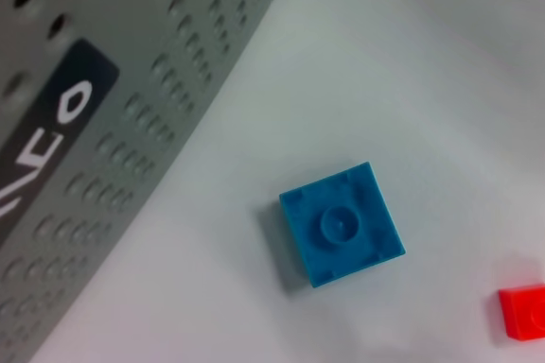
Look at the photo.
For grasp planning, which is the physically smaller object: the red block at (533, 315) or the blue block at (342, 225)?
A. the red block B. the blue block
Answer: A.
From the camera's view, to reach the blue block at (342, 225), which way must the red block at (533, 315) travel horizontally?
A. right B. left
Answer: B.
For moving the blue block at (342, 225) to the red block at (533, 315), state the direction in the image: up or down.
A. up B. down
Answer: B.
